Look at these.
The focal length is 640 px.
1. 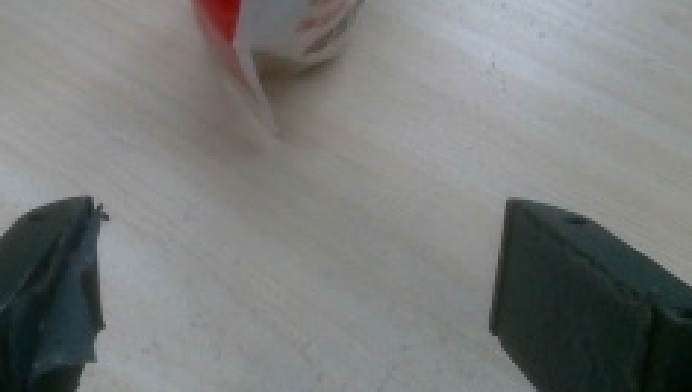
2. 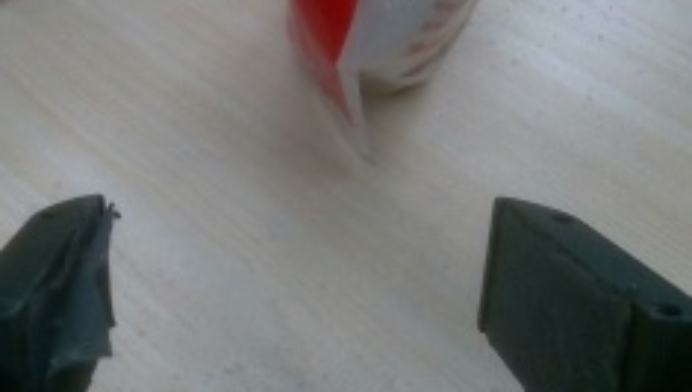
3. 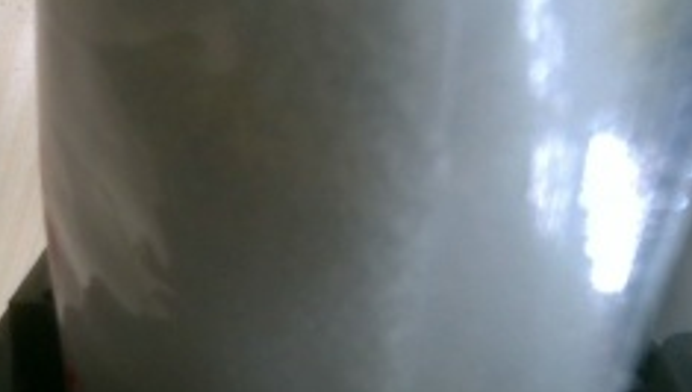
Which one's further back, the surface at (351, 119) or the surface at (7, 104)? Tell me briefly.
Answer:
That would be the surface at (7, 104).
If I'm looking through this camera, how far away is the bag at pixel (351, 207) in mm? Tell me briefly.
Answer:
59 mm from the camera.
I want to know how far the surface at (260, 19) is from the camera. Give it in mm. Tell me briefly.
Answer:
Approximately 55 mm.
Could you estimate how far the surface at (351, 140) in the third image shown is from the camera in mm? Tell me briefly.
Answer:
57 mm.
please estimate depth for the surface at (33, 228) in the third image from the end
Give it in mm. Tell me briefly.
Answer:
Approximately 80 mm.
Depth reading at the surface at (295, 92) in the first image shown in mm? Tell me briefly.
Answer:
That's 195 mm.
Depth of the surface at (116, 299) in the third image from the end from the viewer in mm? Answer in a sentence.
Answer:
The camera is 148 mm from the surface at (116, 299) in the third image from the end.
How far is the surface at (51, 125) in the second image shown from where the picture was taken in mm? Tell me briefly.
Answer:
Maybe 172 mm.
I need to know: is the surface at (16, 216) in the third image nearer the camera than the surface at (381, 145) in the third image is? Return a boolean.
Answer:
false
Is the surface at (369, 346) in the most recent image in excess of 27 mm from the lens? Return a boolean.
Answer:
true
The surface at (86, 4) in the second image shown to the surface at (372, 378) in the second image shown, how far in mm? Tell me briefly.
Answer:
That's roughly 151 mm.
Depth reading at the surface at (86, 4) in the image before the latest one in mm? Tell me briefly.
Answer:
203 mm or so.
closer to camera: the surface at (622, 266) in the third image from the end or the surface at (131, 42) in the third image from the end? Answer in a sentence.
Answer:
The surface at (622, 266) in the third image from the end is nearer.
